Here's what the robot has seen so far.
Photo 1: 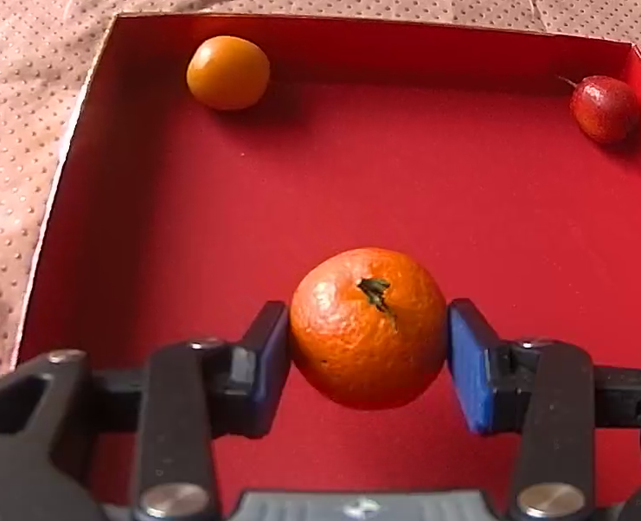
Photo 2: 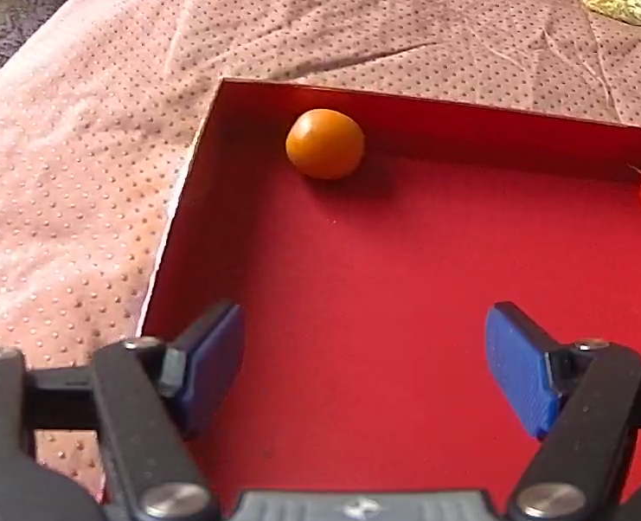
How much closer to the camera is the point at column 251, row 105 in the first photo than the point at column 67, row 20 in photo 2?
12.2 cm.
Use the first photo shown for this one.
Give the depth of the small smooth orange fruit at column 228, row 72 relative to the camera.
24.1 cm.
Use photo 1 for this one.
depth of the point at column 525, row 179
25.2 cm.
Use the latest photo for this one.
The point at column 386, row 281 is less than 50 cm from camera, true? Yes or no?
Yes.
